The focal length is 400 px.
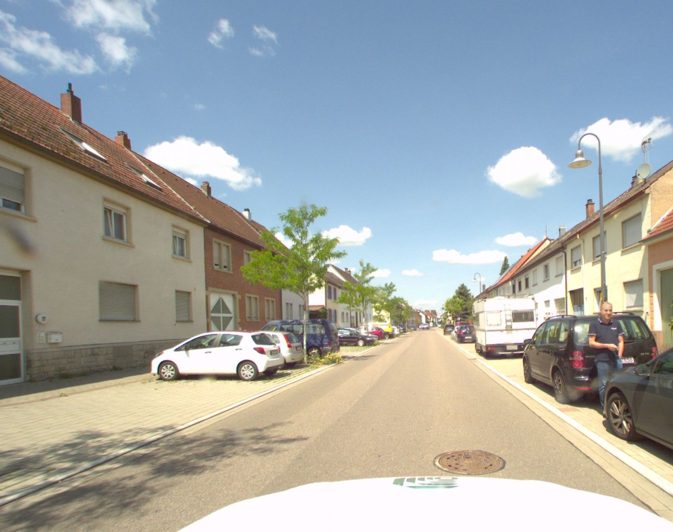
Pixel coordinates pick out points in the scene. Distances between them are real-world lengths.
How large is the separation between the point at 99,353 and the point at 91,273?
283 cm

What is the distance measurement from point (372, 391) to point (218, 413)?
3.23 meters

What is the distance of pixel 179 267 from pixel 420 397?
54.5 ft

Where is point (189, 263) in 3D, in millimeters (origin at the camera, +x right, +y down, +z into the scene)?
(-7108, 61, 22636)

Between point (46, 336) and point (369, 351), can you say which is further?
point (369, 351)

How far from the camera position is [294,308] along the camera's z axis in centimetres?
3769

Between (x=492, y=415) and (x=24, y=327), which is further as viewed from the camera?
(x=24, y=327)

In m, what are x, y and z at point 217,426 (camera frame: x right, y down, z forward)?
(-1.91, 2.65, 6.92)

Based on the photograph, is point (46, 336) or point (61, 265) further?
point (61, 265)

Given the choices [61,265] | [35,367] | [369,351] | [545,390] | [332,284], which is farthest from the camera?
[332,284]

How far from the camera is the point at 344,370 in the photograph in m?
14.7

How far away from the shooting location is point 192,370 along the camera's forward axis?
42.7 feet

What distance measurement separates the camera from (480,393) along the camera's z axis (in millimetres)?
8031

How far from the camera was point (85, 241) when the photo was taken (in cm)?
1650

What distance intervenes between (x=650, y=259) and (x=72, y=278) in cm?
2152

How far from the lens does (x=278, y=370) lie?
546 inches

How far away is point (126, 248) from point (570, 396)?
57.1 ft

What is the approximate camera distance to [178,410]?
847cm

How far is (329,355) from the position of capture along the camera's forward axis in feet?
57.8

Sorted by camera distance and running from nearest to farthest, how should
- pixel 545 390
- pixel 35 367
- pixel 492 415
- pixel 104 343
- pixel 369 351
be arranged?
1. pixel 492 415
2. pixel 545 390
3. pixel 35 367
4. pixel 104 343
5. pixel 369 351

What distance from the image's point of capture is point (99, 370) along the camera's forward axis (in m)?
16.1

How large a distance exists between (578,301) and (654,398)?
76.2 ft

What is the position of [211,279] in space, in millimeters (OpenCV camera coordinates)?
(-6623, 926, 24504)
